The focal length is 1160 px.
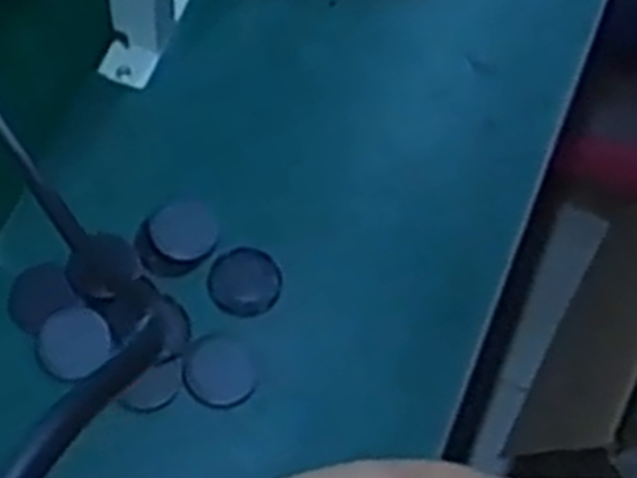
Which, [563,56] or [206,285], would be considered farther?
[563,56]

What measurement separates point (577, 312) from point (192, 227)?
0.651 meters

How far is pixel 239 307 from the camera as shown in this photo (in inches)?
31.87

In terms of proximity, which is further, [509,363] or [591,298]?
[509,363]

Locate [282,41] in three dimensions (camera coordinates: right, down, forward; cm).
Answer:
(-3.0, -16.0, 95.0)

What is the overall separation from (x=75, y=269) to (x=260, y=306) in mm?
133

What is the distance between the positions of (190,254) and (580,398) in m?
0.681

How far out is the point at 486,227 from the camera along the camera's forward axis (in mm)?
848

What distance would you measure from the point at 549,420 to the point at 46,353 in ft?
2.471

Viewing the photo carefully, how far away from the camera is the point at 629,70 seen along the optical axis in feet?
4.697

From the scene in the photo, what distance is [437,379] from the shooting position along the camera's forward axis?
779mm

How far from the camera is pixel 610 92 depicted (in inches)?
58.49

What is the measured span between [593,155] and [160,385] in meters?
0.949

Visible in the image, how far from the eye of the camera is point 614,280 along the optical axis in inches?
52.61

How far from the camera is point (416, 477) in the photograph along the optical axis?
449 mm

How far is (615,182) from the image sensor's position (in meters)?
1.592

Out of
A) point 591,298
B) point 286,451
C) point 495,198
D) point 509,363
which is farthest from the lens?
point 509,363

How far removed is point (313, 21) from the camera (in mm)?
946

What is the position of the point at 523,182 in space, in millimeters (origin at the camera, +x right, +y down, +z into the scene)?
(144, -40, 855)

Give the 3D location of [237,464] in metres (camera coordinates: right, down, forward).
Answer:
(-0.054, 0.150, 0.771)

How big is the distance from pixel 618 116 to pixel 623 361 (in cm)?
32.6

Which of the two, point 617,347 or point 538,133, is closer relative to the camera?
point 538,133

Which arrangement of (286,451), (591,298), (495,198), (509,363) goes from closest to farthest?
(286,451) < (495,198) < (591,298) < (509,363)
